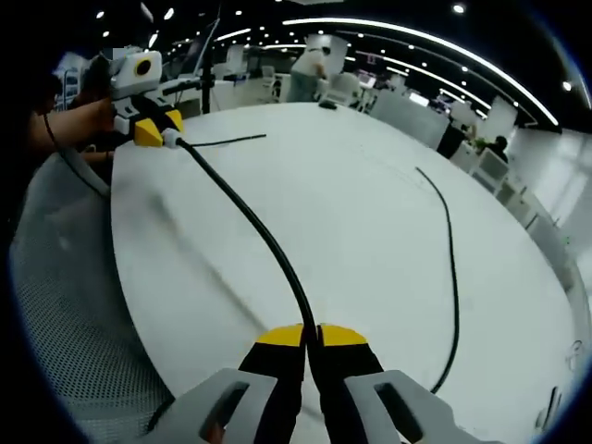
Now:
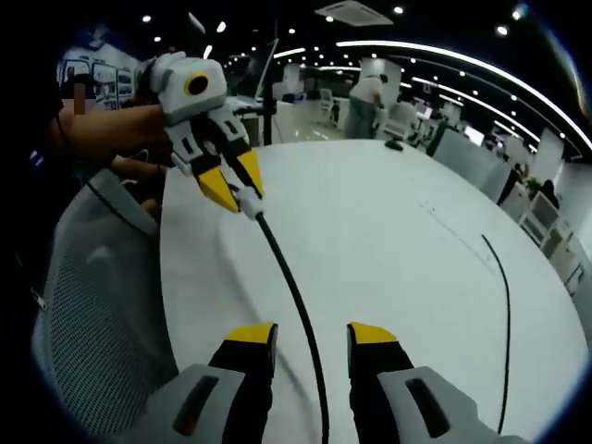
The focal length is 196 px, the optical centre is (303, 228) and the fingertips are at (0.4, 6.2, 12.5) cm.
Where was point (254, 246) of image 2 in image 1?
[195, 195]
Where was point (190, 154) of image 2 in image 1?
[129, 113]
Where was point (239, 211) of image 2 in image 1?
[163, 143]
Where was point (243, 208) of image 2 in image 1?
[166, 139]
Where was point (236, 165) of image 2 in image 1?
[164, 118]
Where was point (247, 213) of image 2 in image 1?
[170, 143]
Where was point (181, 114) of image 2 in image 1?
[127, 90]
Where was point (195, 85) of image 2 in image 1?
[141, 67]
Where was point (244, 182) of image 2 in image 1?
[170, 127]
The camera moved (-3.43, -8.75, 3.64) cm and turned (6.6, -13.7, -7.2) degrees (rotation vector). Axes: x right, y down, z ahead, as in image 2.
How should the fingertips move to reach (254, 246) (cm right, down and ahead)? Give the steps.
In image 1: (195, 195)
Lens distortion: too large to triangulate
Depth ≈ 29.6 cm
Right of the camera ≈ -7.6 cm
Down from the camera ≈ 2.7 cm
From the fingertips = (right, down, depth) - fingertips = (-7.6, 2.7, 29.6) - (0.4, 6.2, 12.5) = (-8.0, -3.5, 17.1) cm
Between the fingers? no
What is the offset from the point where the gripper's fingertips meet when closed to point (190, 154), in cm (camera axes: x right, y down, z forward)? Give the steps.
In image 1: (129, 113)
Lens distortion: too large to triangulate
Depth ≈ 16.8 cm
Right of the camera ≈ -11.9 cm
Down from the camera ≈ -7.8 cm
From the fingertips = (right, down, depth) - fingertips = (-11.9, -7.8, 16.8) - (0.4, 6.2, 12.5) = (-12.3, -14.0, 4.3) cm
Between the fingers? no
